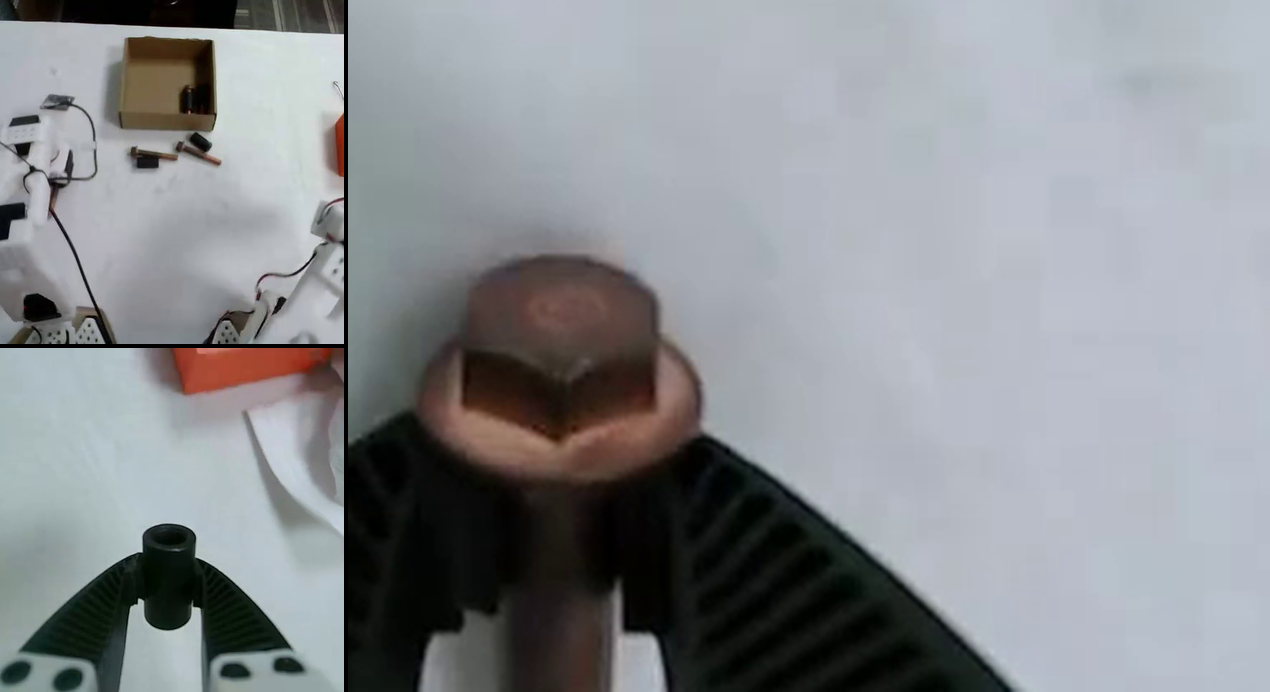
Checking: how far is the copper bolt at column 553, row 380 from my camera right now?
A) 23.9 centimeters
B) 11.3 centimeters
B
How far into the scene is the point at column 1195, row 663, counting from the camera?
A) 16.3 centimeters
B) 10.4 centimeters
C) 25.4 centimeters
A
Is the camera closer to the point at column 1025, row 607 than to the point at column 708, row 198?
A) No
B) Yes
A
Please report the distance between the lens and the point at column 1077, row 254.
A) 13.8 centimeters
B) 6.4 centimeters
A
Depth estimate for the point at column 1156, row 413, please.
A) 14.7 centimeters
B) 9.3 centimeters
A
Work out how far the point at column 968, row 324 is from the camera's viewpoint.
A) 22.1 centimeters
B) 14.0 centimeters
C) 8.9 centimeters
B
